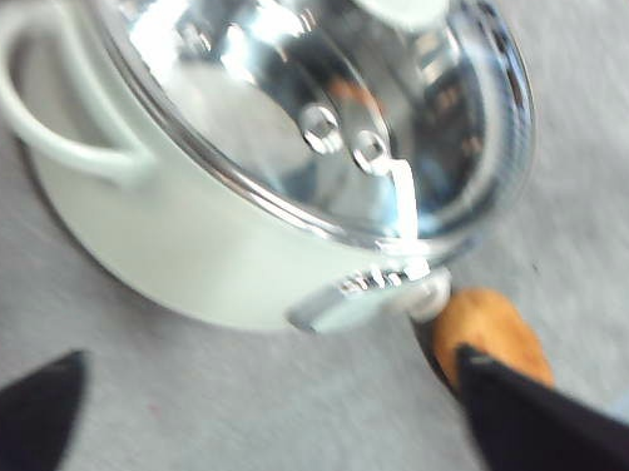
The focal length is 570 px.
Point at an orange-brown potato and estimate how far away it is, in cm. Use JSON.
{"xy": [480, 318], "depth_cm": 38.2}
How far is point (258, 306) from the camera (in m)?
0.27
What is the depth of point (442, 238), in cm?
23.5
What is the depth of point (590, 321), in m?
0.49
